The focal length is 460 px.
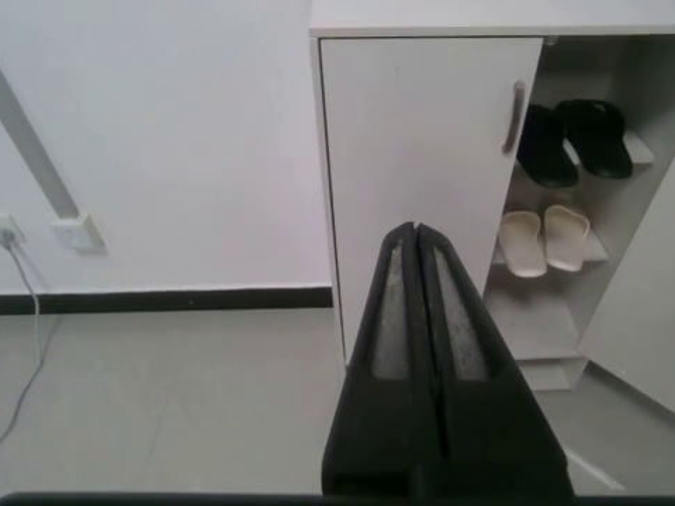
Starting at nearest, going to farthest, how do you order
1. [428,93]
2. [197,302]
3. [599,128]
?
[428,93]
[599,128]
[197,302]

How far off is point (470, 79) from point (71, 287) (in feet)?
3.434

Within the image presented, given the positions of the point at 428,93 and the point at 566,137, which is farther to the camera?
the point at 566,137

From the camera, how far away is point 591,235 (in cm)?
81.9

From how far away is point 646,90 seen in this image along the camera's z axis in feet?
2.165

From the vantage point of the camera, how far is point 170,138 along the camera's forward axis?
876 mm

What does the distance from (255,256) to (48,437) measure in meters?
0.551

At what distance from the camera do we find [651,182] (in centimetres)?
64.3

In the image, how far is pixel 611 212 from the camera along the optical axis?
76.3 centimetres

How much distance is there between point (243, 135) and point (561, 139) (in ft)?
1.785

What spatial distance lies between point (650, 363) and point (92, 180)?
3.577ft

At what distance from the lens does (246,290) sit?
113.2cm

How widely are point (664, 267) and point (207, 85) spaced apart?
0.792 metres

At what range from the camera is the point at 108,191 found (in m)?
0.961

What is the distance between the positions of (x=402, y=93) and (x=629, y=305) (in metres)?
0.544

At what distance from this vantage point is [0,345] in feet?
3.804

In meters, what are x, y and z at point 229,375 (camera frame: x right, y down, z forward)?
(-0.237, 0.274, 1.051)

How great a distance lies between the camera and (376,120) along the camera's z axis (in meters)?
0.535

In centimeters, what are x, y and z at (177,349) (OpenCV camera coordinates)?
(-36.9, 22.5, 111.2)

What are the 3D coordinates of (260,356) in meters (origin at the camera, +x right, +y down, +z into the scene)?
(-0.174, 0.237, 1.081)

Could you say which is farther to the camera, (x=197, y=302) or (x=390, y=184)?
(x=197, y=302)

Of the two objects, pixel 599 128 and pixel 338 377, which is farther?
pixel 338 377

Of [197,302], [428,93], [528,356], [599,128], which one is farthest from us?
[197,302]
